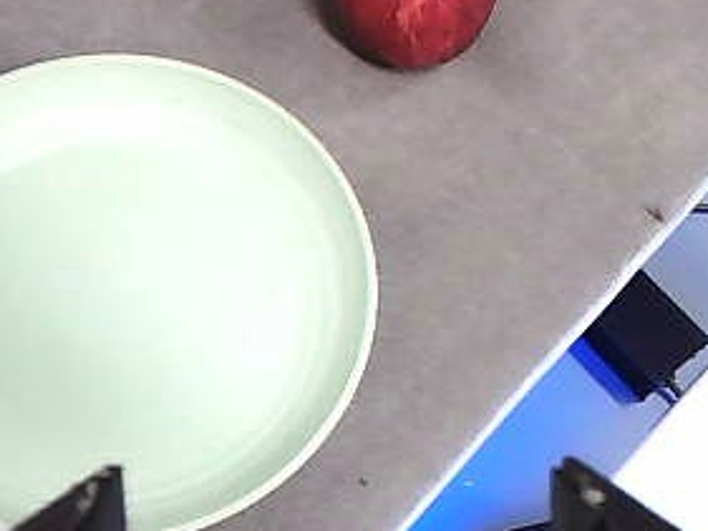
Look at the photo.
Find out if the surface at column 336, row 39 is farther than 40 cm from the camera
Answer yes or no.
yes

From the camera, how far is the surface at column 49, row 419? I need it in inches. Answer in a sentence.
The surface at column 49, row 419 lies at roughly 16.7 in from the camera.

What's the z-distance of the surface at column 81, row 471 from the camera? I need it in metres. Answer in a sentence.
The z-distance from the camera to the surface at column 81, row 471 is 0.418 m.

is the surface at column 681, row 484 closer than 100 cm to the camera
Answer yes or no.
yes

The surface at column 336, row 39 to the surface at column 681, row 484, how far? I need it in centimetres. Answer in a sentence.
The distance separating the surface at column 336, row 39 and the surface at column 681, row 484 is roughly 24.1 cm.

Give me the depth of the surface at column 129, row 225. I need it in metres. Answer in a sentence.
The distance between the lens and the surface at column 129, row 225 is 0.458 m.

